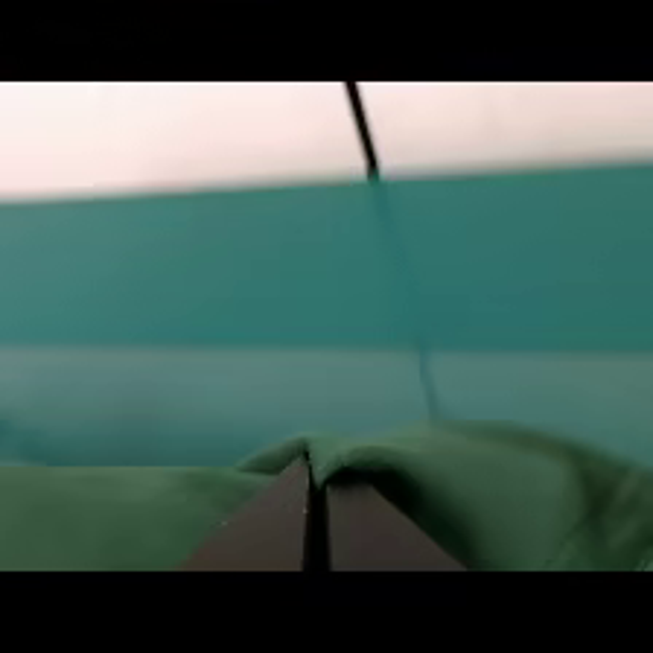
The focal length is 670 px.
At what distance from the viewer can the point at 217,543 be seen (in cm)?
13.8

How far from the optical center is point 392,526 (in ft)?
0.473

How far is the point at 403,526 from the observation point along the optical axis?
14.4 centimetres
